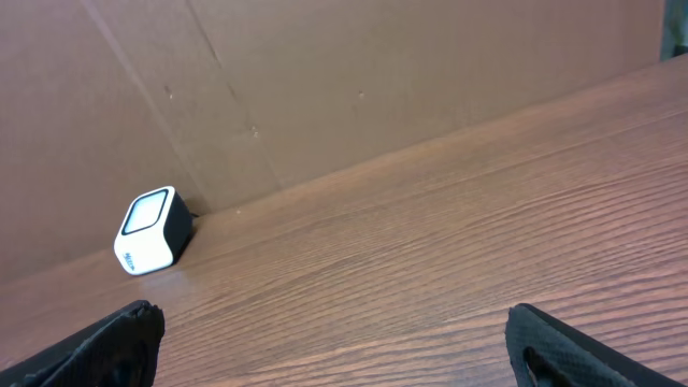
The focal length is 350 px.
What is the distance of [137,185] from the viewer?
651mm

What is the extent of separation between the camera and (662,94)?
0.466 meters

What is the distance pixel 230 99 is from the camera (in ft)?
1.887

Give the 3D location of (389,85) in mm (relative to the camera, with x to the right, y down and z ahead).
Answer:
(79, -172, 563)

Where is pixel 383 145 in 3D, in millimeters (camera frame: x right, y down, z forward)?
(74, -81, 611)

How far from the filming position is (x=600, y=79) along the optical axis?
0.557 meters

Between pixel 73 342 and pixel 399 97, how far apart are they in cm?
55.8

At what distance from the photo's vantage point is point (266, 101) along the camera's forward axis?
0.577 metres

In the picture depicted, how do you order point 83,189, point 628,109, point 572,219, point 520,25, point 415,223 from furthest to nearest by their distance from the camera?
point 83,189 > point 520,25 > point 628,109 > point 415,223 > point 572,219

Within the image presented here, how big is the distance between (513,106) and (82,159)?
30.05 inches

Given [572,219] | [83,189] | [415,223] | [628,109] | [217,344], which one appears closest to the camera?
[572,219]

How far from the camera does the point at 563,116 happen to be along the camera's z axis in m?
0.505

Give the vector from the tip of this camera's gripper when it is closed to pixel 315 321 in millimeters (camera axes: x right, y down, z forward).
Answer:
(-24, 91, 241)

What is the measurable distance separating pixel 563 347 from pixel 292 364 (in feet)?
0.899

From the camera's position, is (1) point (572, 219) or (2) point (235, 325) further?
(2) point (235, 325)

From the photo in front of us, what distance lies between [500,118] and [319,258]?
384 mm

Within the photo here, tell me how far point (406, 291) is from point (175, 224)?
0.410 metres

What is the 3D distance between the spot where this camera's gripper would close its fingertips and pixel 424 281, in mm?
255

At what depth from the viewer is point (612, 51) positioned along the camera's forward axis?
21.15 inches

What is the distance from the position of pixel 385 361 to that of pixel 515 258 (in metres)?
0.150

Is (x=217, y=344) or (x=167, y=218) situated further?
(x=167, y=218)

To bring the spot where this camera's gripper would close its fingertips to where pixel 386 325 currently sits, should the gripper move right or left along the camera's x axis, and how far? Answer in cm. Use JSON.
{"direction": "right", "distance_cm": 4.0}

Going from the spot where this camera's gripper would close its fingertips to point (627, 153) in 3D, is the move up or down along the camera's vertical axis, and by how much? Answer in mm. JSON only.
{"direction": "up", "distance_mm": 78}

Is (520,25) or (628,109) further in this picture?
(520,25)

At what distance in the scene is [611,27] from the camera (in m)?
0.522

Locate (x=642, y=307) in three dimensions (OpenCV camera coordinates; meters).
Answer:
(0.209, 0.080, 0.239)

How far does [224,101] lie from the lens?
0.577m
